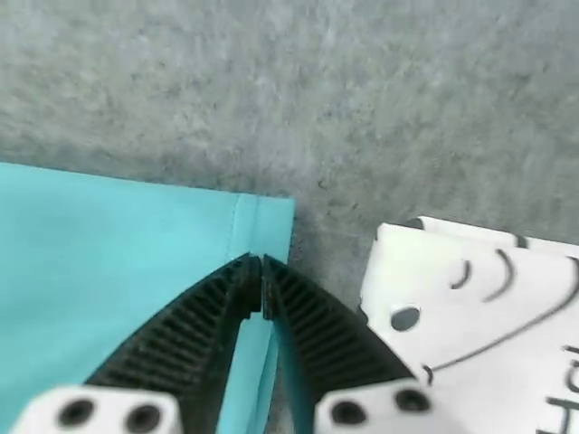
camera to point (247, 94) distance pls I'd say 0.142 m.
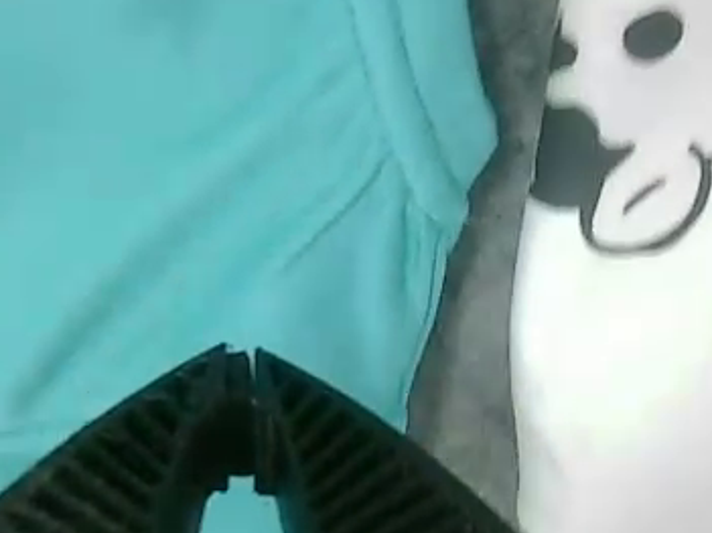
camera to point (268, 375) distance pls I'd say 0.125 m.
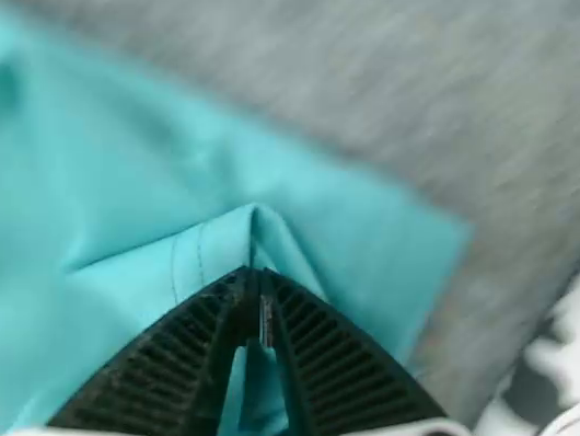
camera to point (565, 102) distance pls I'd say 0.131 m.
